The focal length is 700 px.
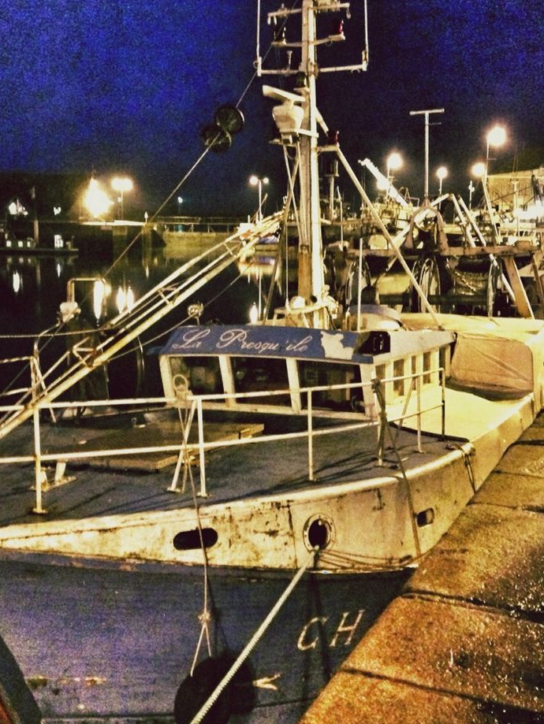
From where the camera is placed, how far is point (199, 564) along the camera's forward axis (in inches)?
260

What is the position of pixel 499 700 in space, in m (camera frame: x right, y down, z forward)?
(1.50, 2.23, 4.62)

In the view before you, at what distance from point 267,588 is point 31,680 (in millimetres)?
2379

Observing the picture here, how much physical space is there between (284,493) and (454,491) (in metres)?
2.69

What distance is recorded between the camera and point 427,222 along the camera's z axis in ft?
82.7

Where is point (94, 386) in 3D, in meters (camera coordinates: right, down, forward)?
(-4.05, 0.55, 16.06)

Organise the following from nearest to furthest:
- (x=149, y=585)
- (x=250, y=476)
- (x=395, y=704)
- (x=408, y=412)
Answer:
(x=395, y=704) < (x=149, y=585) < (x=250, y=476) < (x=408, y=412)

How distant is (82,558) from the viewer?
20.7 feet

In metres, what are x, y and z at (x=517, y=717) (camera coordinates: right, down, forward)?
(1.56, 2.26, 4.47)

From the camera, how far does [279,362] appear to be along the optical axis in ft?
31.0

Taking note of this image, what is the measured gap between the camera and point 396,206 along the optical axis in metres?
41.0

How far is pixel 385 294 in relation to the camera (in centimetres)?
3293

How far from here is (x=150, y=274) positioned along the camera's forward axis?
3101 inches

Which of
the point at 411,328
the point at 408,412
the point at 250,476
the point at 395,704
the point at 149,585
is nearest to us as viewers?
the point at 395,704

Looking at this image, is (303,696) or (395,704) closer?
(395,704)

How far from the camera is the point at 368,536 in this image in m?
7.53

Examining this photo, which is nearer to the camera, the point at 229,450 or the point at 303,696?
the point at 303,696

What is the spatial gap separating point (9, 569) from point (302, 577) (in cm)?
279

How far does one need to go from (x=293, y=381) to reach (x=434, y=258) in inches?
624

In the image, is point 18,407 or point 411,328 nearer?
point 18,407

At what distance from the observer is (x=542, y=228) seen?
3148 cm

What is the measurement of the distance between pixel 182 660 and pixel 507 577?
317 centimetres

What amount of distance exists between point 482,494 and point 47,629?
17.2 feet
